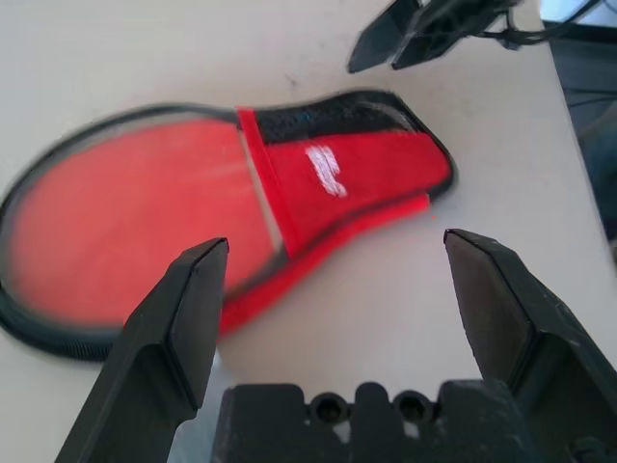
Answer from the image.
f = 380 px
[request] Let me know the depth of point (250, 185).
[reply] 10 inches.
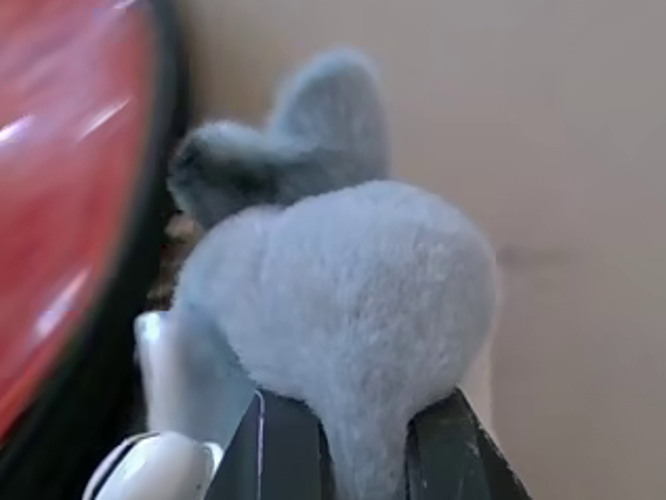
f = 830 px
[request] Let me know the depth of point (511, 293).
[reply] 7 inches.
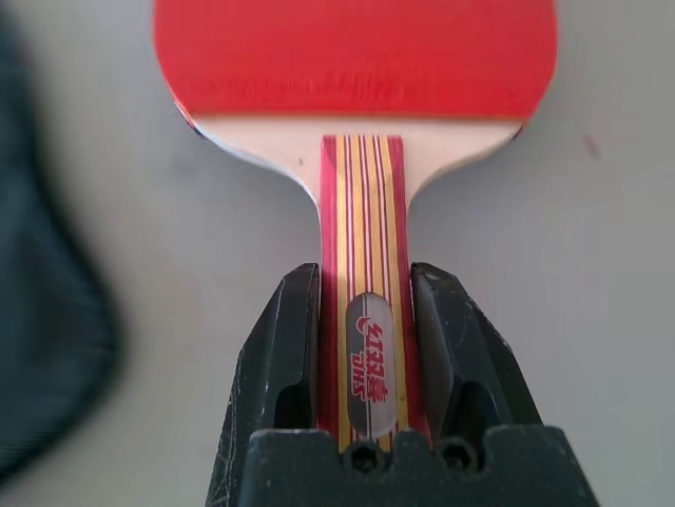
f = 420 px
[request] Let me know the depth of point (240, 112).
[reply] 5 inches.
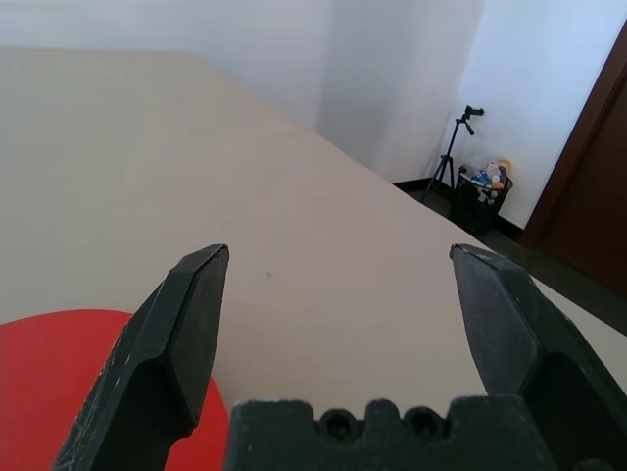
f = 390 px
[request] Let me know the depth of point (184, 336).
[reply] 3 inches.
